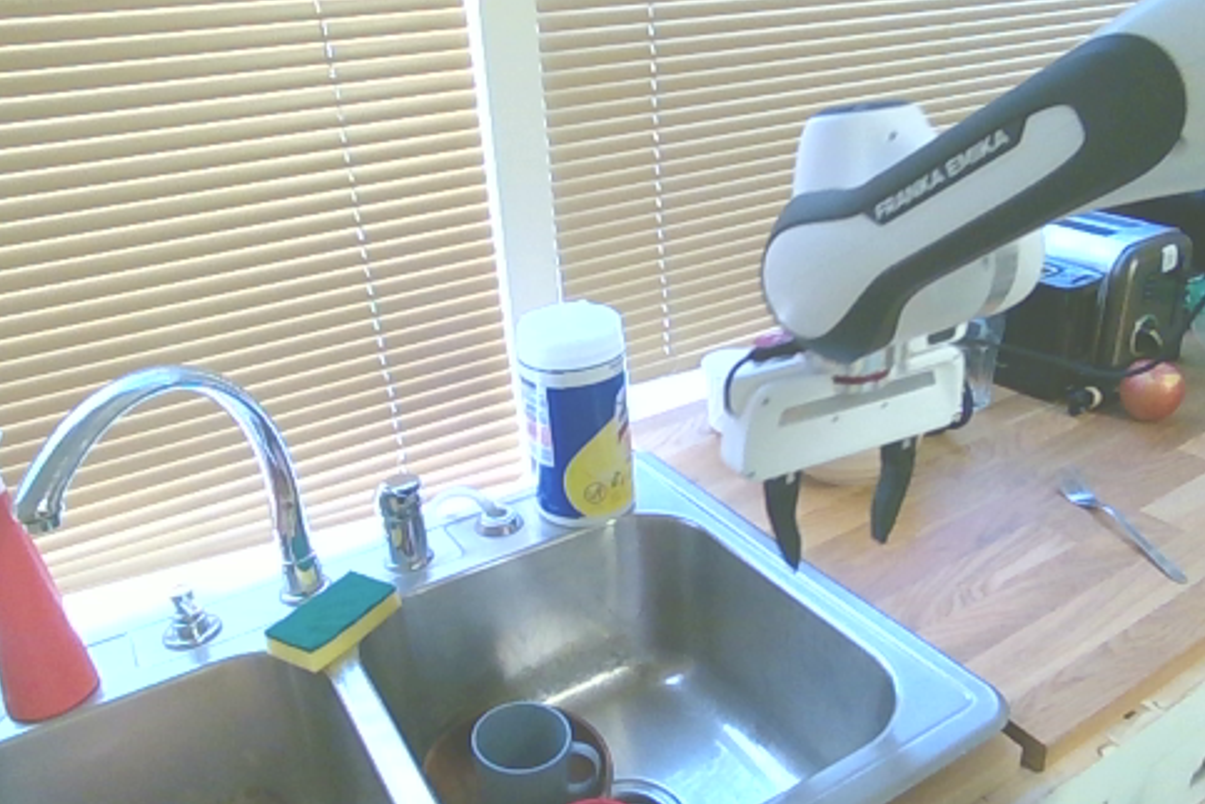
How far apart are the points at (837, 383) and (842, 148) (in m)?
0.168
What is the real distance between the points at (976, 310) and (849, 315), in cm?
10.1
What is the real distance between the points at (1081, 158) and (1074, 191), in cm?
1.5
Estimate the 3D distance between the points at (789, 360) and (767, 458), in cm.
7.2
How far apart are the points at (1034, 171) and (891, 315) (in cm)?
11.6
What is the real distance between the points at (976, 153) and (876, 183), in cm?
6.2
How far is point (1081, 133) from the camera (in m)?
0.418
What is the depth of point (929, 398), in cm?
75.2
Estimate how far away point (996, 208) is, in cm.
45.3
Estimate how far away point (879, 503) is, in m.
0.793
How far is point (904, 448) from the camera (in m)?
0.770
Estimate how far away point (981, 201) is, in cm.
46.0
